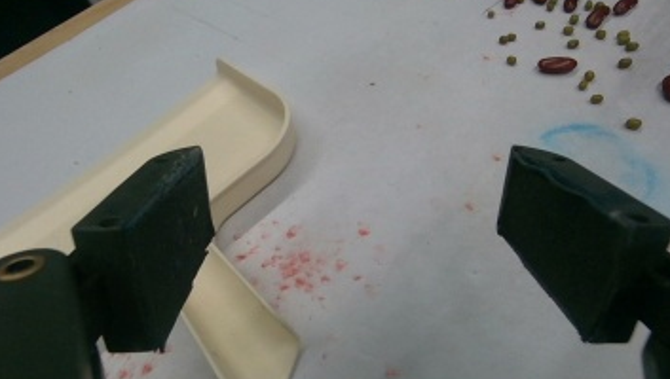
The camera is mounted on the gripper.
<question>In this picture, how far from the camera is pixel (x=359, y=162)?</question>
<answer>Pixel (x=359, y=162) sits about 20.1 cm away.</answer>
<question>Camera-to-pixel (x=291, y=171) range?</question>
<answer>Roughly 20.7 cm.</answer>
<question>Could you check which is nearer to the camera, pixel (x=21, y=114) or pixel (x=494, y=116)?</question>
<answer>Pixel (x=494, y=116) is nearer.</answer>
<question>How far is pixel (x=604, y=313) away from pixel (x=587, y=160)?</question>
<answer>Around 11.8 cm.</answer>
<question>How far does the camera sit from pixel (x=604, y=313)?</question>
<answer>7.7 cm.</answer>
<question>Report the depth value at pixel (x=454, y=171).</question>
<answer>Estimated at 18.6 cm.</answer>
